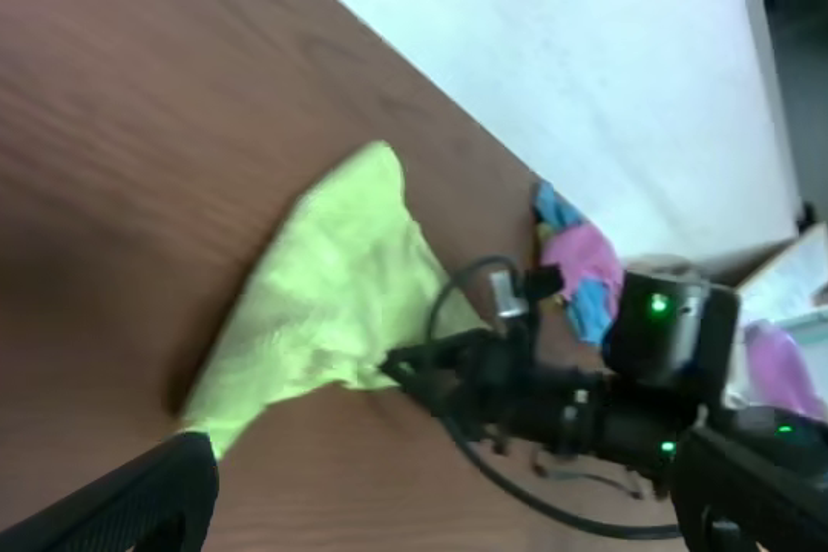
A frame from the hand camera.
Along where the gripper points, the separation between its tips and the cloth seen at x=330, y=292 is 22.2 centimeters.
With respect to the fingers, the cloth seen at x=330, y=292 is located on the left.
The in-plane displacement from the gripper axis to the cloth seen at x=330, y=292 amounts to 6.9 centimeters to the left and 8.2 centimeters down.
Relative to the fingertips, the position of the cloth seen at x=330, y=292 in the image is higher.
